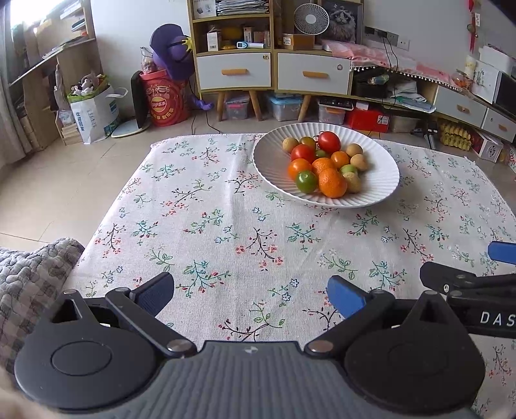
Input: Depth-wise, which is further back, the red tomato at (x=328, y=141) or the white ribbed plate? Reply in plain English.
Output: Given the red tomato at (x=328, y=141) and the white ribbed plate, the farther one from the lens is the red tomato.
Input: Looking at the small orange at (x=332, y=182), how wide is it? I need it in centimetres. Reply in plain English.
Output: The breadth of the small orange at (x=332, y=182) is about 3.6 cm.
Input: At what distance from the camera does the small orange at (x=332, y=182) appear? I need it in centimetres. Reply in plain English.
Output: From where the picture was taken, the small orange at (x=332, y=182) is about 25.5 cm away.
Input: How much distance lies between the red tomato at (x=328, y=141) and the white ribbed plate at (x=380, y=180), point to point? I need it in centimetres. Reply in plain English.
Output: The 3D distance between the red tomato at (x=328, y=141) and the white ribbed plate at (x=380, y=180) comes to 9.8 cm.
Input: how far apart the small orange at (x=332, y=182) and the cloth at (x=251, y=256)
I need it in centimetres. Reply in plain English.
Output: A string stretched from the small orange at (x=332, y=182) to the cloth at (x=251, y=256) would measure 12.1 cm.
